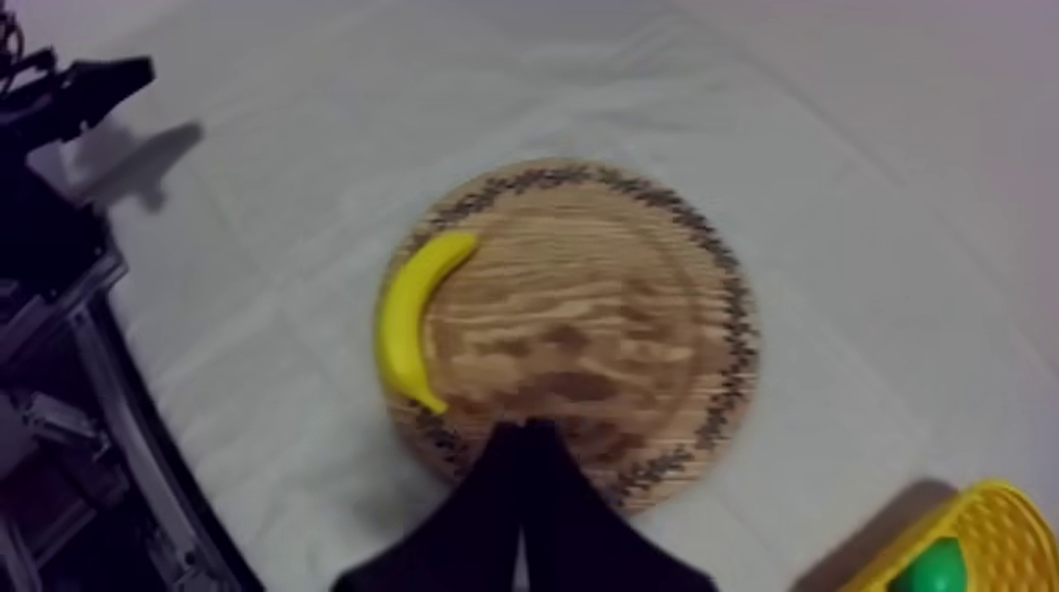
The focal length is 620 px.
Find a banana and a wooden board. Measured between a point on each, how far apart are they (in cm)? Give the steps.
Banana: pixel (446, 251), depth ≈ 47.4 cm
Wooden board: pixel (590, 328), depth ≈ 48.1 cm
Gap in the image plane ≈ 12.7 cm
Depth gap = 48.1 − 47.4 = 0.7 cm
Straight-line distance = √(gap in the image plane² + depth gap²) = √(12.7² + 0.7²) = 12.7 cm
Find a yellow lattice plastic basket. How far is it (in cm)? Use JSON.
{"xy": [990, 518], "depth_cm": 37.4}
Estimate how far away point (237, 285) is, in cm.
48.3
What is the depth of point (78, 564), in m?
0.38
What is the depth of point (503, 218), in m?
0.51
